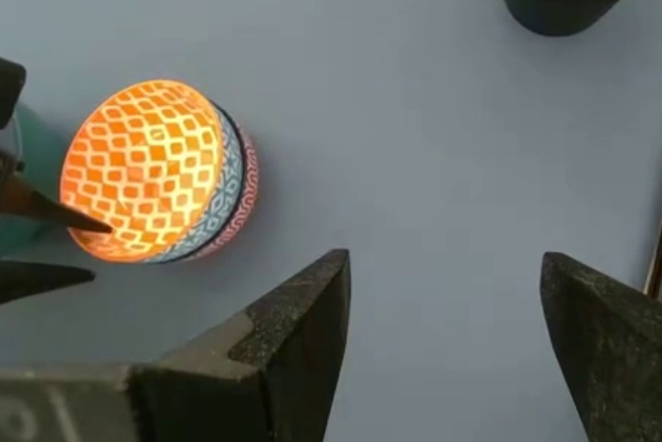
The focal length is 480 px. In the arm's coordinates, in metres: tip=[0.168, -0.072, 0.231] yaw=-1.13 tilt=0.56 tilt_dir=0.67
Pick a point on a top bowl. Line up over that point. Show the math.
Top bowl: pixel (147, 169)
Going straight down, the gripper lands at: (468, 276)
Gap right in the image ≈ -0.200 m
Gap up in the image ≈ 0.066 m
Image right, in the arm's axes = (cos(yaw), sin(yaw)) = (cos(-1.13), sin(-1.13)) = (0.427, -0.904)
Image up, in the arm's axes = (-sin(yaw), cos(yaw)) = (0.904, 0.427)
Move = gap right × image right + gap up × image up = -0.200 × (0.427, -0.904) + 0.066 × (0.904, 0.427) = (-0.026, 0.209) m
Target = tip + move = (0.168, -0.072) + (-0.026, 0.209) = (0.142, 0.137) m
Length of the move = √((-0.026)² + 0.209²) = 0.211 m
Lined up before moving (within 0.02 m)? 0.211 ≥ 0.02, so no
